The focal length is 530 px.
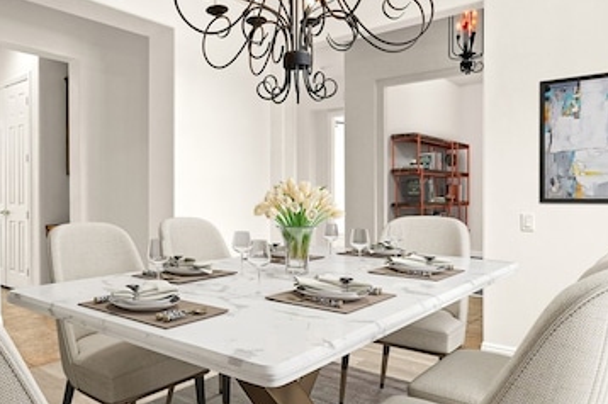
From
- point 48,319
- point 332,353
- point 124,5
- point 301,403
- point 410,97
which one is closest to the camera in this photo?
point 332,353

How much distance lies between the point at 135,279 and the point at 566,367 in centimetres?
141

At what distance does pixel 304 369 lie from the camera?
1.07 meters

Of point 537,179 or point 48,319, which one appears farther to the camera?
point 48,319

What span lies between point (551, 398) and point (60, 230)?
1.79 m

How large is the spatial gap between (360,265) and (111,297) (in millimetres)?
1161

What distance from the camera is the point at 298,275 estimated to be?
2015mm

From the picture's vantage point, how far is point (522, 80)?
3393 millimetres

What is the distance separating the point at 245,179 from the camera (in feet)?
14.6

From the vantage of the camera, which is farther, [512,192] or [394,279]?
[512,192]

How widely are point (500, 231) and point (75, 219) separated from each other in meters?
3.35

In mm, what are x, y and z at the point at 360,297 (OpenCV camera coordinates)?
(157, 277, 1569)

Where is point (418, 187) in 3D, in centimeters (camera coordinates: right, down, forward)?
(140, -18, 691)

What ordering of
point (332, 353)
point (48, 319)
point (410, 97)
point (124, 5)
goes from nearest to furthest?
point (332, 353), point (124, 5), point (48, 319), point (410, 97)

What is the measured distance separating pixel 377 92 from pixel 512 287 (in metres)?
2.76

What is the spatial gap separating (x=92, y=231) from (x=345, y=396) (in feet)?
5.16

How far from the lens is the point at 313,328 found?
1.27 metres

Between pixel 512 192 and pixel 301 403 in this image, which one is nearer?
pixel 301 403

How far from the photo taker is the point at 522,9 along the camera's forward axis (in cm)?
338

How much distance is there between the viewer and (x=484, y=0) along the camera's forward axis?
3.51 metres

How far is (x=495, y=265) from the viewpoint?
2.32 meters

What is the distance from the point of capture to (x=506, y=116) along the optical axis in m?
3.45

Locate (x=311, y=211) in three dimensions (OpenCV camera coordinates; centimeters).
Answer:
(2, 4, 203)
